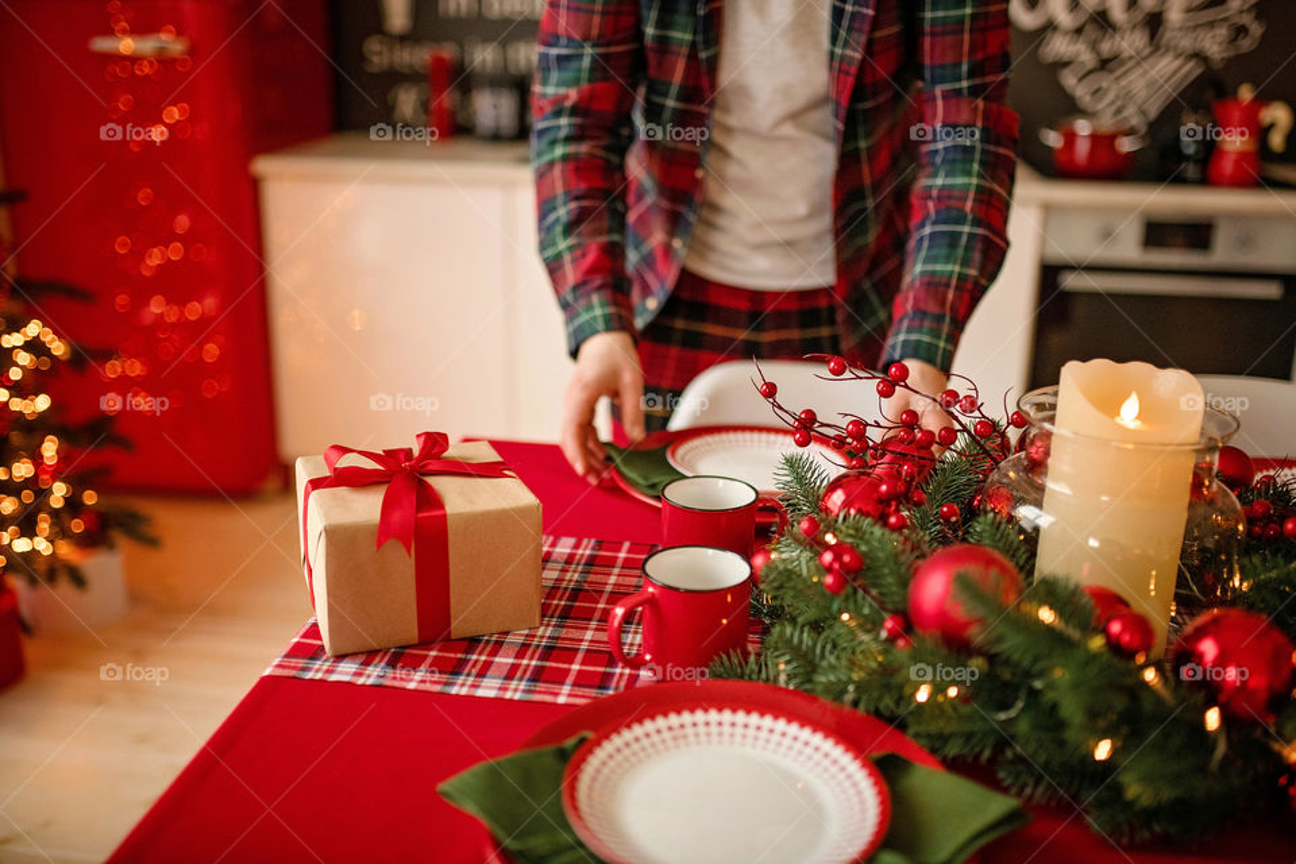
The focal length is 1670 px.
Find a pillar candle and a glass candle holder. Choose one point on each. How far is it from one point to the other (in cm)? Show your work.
Pillar candle: at (1122, 482), depth: about 116.2 cm
Glass candle holder: at (1127, 515), depth: about 116.9 cm
Offset across the image: about 2.4 cm
Depth offset = 116.9 - 116.2 = 0.7 cm
Total distance = sqrt(offset across the image^2 + depth offset^2) = sqrt(2.4^2 + 0.7^2) = 2.5 cm
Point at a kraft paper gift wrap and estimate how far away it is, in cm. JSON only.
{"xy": [389, 574], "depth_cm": 130.3}
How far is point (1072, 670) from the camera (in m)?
1.07
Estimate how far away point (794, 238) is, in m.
2.12
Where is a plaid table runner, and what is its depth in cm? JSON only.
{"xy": [512, 654], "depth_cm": 131.9}
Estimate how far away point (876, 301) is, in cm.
217.4
